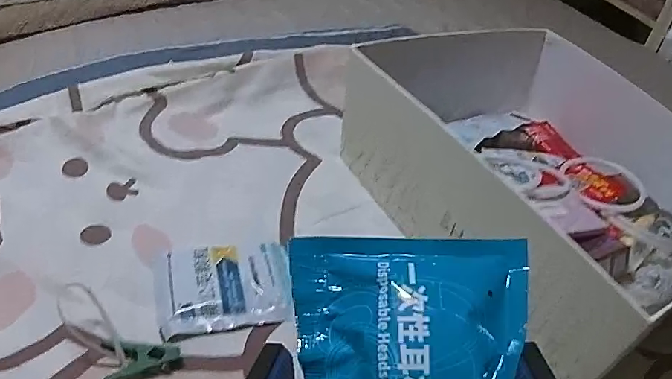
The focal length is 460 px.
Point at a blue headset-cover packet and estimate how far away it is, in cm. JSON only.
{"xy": [409, 333], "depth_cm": 10.5}
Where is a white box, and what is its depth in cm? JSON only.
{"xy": [398, 97], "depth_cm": 31.3}
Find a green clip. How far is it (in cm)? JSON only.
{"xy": [146, 360], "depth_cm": 22.8}
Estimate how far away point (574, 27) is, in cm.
100.4
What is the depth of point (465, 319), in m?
0.107
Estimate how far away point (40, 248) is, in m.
0.262
